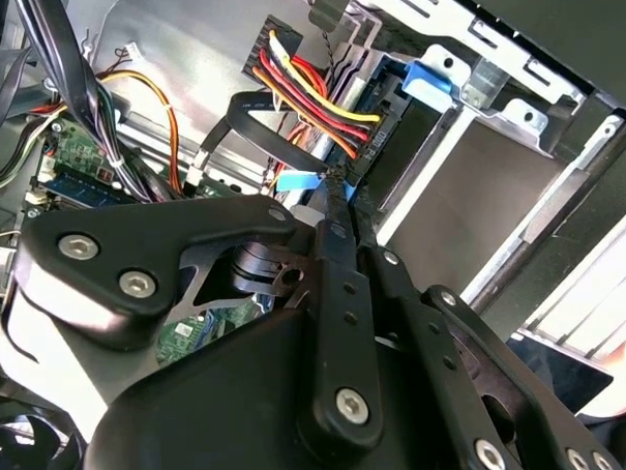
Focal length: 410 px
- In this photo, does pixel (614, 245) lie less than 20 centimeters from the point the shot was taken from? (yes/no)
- No
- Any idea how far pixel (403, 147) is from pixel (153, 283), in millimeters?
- 110 millimeters
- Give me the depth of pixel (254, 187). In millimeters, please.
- 310 millimeters
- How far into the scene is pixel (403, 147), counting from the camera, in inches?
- 6.0 inches
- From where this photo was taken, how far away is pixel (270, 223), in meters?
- 0.109 meters
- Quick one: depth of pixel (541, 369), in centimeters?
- 40.8 centimeters
